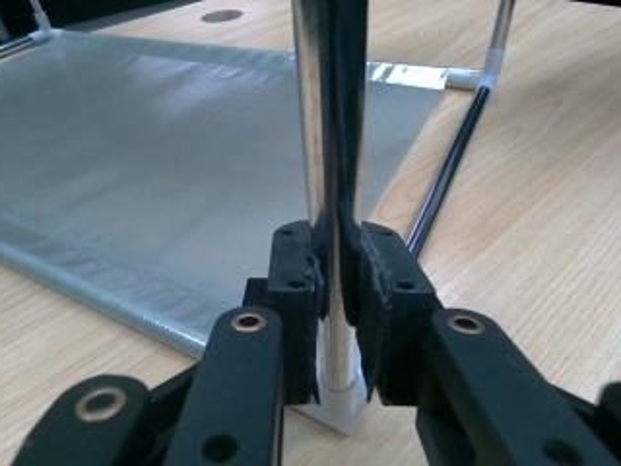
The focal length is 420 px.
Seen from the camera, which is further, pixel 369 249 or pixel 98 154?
pixel 98 154

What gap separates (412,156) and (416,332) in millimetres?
209

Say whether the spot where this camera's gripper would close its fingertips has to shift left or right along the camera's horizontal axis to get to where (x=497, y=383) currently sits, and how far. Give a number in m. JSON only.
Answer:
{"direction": "right", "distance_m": 0.021}

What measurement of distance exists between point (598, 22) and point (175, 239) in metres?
0.562

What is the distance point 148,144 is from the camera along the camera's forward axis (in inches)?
11.14

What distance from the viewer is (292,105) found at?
1.086 feet

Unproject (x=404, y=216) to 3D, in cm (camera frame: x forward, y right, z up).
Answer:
(22.3, 4.9, 0.9)

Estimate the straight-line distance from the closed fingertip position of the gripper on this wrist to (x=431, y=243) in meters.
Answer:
0.108

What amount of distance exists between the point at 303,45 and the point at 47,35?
54.0 centimetres

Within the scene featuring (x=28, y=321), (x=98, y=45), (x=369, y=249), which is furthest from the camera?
(x=98, y=45)

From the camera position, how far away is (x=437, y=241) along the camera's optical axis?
8.21 inches

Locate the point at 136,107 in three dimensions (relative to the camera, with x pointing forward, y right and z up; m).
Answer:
(0.329, -0.139, 0.100)

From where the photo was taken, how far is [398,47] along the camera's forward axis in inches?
17.23

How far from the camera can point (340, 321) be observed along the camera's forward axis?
0.309 ft

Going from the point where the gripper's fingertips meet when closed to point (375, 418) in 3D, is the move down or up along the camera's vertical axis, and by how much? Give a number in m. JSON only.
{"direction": "down", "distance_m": 0.050}

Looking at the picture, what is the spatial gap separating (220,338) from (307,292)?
0.018 metres

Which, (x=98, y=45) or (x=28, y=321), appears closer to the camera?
(x=28, y=321)

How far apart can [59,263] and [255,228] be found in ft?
0.311

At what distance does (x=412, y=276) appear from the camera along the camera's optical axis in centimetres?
8.0

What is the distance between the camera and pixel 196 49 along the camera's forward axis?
1.413 ft

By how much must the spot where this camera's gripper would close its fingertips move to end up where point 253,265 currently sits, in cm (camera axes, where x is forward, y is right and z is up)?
(8.1, -3.1, -0.7)

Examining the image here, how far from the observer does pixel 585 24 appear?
1.631 feet

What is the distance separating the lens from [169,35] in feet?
1.558

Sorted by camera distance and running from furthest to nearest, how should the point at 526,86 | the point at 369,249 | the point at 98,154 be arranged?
the point at 526,86 > the point at 98,154 > the point at 369,249

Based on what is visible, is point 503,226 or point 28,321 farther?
point 503,226

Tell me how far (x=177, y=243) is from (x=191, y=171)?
0.217ft

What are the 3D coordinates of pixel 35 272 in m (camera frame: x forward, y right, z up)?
(0.189, -0.128, -0.019)
